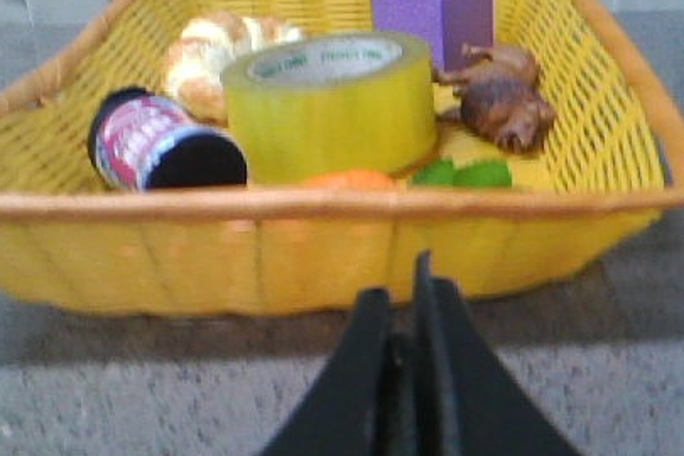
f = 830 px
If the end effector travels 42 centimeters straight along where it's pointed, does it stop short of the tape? no
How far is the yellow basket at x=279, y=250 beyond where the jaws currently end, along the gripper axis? 14.7 centimeters
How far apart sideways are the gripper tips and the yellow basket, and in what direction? 4.2 centimeters left
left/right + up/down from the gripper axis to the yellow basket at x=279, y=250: 4.2 centimeters left; 6.8 centimeters down
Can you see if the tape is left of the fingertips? yes
